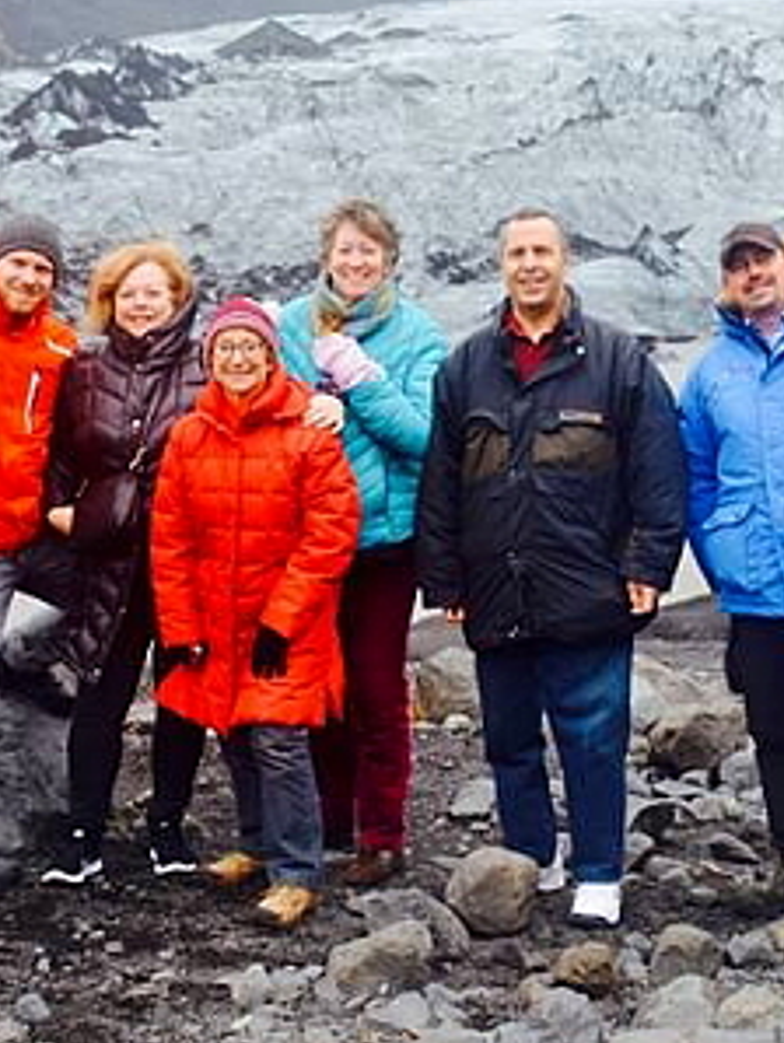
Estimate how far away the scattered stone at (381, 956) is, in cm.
365.6
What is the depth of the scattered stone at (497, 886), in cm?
393.6
